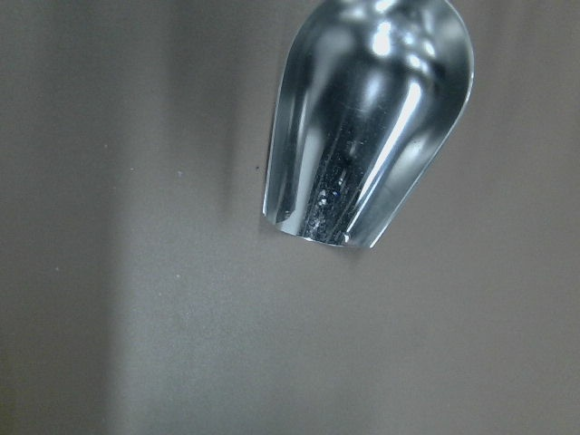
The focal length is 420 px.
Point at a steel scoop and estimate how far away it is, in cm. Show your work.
Location: (377, 81)
Opposite edges: (279, 95), (446, 137)
Size in the image = sqrt((446 - 279)^2 + (137 - 95)^2) = 172 px
Real size ≈ 9.3 cm
Distance = focal length * real size / size in the image = 420 * 9.3 / 172 = 22.7 cm
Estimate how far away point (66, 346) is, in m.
0.263
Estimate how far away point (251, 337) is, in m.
0.278
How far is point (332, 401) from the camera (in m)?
0.298
